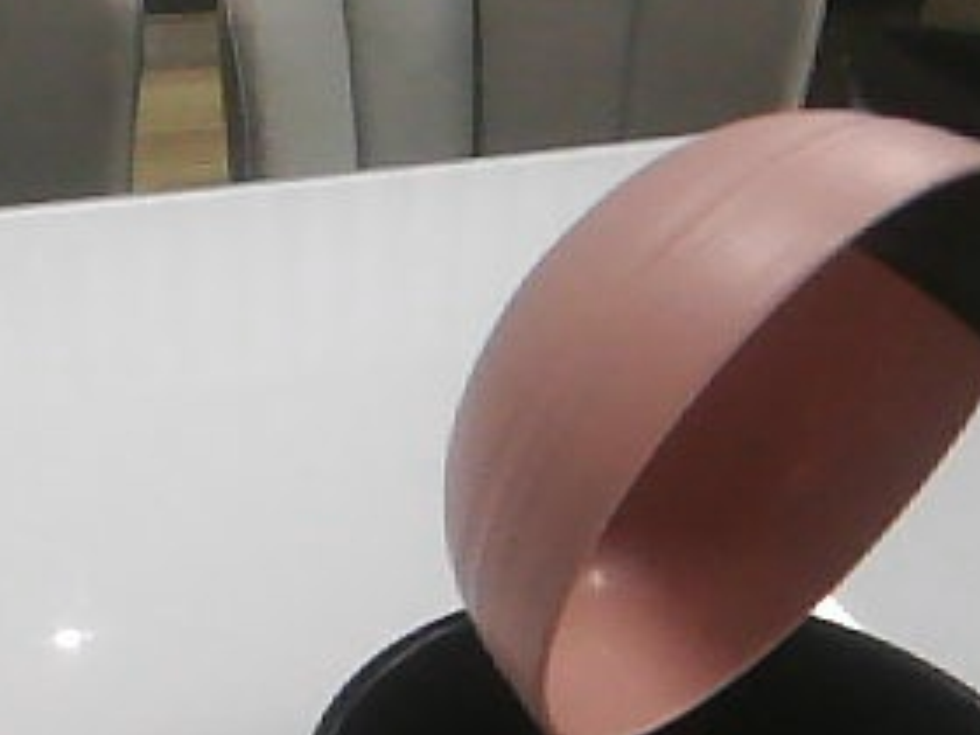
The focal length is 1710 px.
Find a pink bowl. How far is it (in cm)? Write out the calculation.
Position in the image: (645, 435)
Endpoints: (496, 659), (932, 126)
Span in pixels = √((932 − 496)² + (659 − 126)²) = 689 px
Real span ≈ 11.9 cm
Depth = focal length × real span ÷ span in pixels = 1710 × 11.9 ÷ 689 = 29.5 cm
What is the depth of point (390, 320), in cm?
76.5
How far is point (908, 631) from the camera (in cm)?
56.7
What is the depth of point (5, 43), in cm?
124.4
